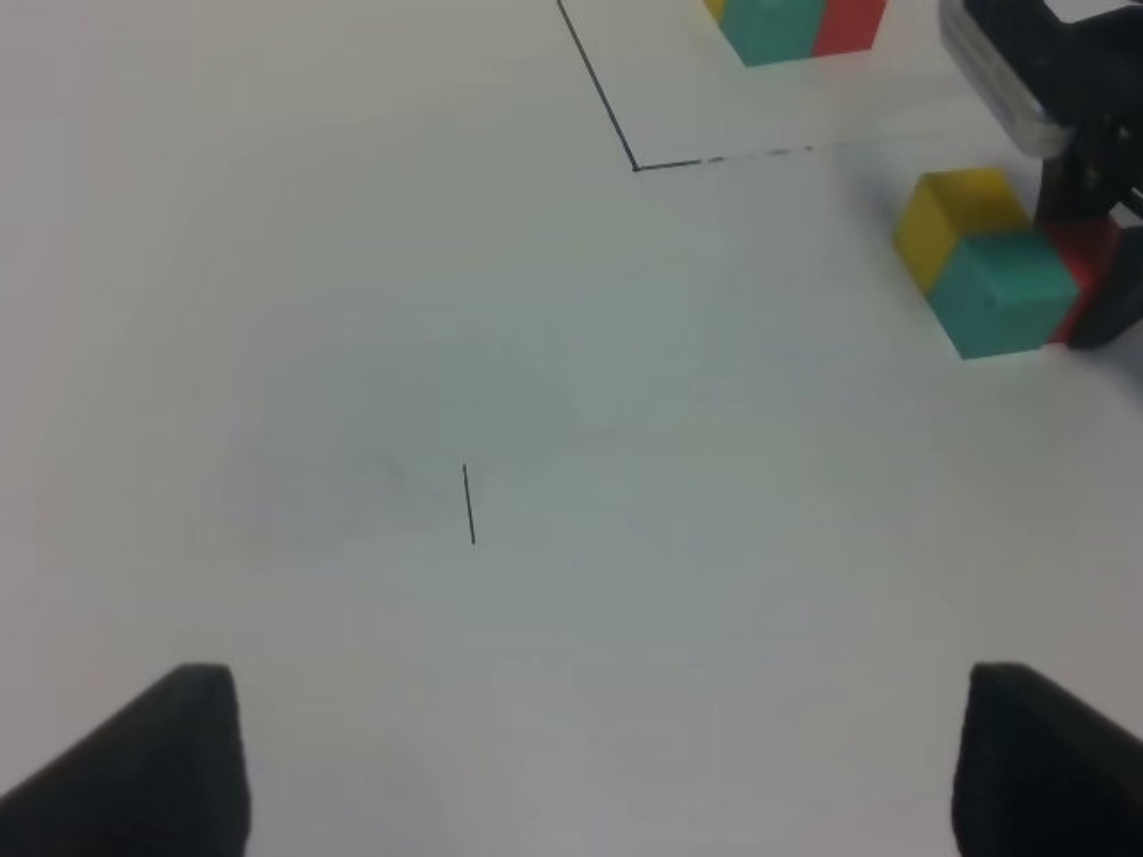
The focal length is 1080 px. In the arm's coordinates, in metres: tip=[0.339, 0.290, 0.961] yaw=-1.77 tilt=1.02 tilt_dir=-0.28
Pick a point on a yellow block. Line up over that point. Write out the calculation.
Yellow block: at (958, 204)
Spot straight below the gripper: below the image
Offset right in the image: about 0.191 m
Offset up in the image: about 0.312 m
Image right, in the arm's axes = (cos(yaw), sin(yaw)) = (cos(-1.77), sin(-1.77)) = (-0.198, -0.980)
Image up, in the arm's axes = (-sin(yaw), cos(yaw)) = (0.980, -0.198)
Move = offset right * image right + offset up * image up = 0.191 * (-0.198, -0.980) + 0.312 * (0.980, -0.198) = (0.268, -0.249) m
Goal = tip + move = (0.339, 0.290) + (0.268, -0.249) = (0.607, 0.041) m
Length of the move = sqrt(0.268^2 + (-0.249)^2) = 0.366 m
Lined up before moving (within 0.02 m)? 0.366 >= 0.02, so no
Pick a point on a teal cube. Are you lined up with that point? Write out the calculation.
Teal cube: at (1002, 295)
Spot straight below the gripper: below the image
Offset right in the image: about 0.201 m
Offset up in the image: about 0.262 m
Image right, in the arm's axes = (cos(yaw), sin(yaw)) = (cos(-1.77), sin(-1.77)) = (-0.198, -0.980)
Image up, in the arm's axes = (-sin(yaw), cos(yaw)) = (0.980, -0.198)
Move = offset right * image right + offset up * image up = 0.201 * (-0.198, -0.980) + 0.262 * (0.980, -0.198) = (0.217, -0.249) m
Goal = tip + move = (0.339, 0.290) + (0.217, -0.249) = (0.556, 0.041) m
Length of the move = sqrt(0.217^2 + (-0.249)^2) = 0.330 m
Lined up (within 0.02 m)? 0.330 >= 0.02, so no
